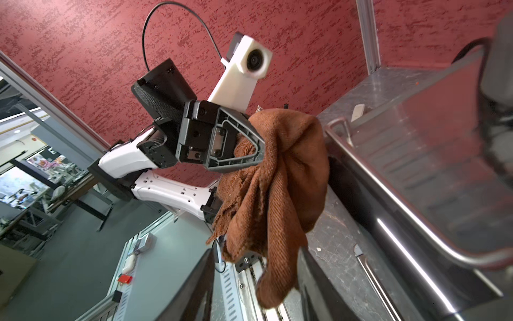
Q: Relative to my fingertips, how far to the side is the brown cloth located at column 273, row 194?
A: 13 mm to the right
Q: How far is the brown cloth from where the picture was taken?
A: 123 mm
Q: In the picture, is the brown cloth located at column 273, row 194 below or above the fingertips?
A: above
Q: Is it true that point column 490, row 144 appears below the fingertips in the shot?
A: no
